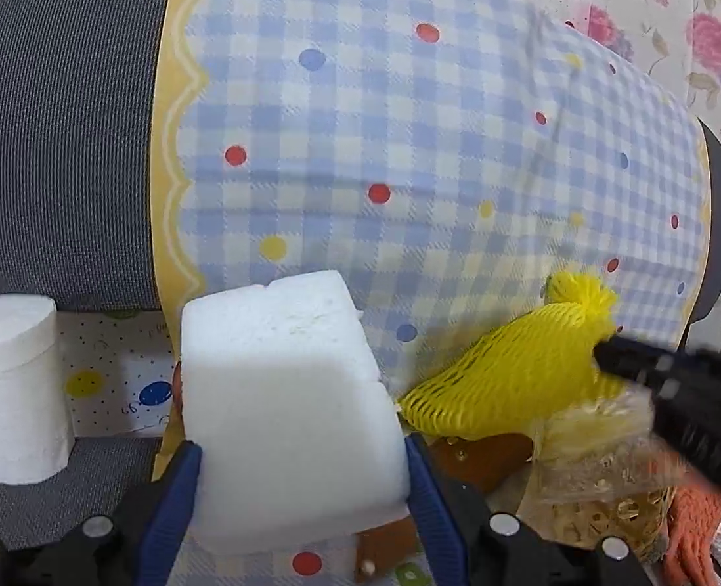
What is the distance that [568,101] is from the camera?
0.874 feet

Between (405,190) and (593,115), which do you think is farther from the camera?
(593,115)

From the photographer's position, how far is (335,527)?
0.100m

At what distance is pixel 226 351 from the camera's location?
135 millimetres

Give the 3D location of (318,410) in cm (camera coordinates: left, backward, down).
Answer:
(1.2, -11.8, 3.6)

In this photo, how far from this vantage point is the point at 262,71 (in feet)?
0.661

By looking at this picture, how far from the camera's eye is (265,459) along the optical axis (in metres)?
0.106

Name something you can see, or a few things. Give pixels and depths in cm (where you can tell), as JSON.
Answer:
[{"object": "hat", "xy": [517, 372], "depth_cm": 24.1}, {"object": "white foam cylinder", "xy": [5, 384], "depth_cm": 14.8}, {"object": "blue checked cloth", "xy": [399, 168], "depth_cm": 23.1}, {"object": "orange glove", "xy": [695, 535]}, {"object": "white foam block", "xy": [288, 405], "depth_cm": 11.9}]

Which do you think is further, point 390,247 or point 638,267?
point 638,267

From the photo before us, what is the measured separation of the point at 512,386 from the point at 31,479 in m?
0.311

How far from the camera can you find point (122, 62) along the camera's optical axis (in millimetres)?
176

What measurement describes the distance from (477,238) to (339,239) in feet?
0.301

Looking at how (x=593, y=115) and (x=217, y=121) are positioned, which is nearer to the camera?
(x=217, y=121)

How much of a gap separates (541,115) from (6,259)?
36.9 cm

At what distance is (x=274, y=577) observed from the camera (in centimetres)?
16.6

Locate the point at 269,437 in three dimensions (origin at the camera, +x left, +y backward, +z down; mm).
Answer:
(26, -112, 43)

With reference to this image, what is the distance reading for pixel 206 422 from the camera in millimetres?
115

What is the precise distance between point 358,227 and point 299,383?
13.3 centimetres
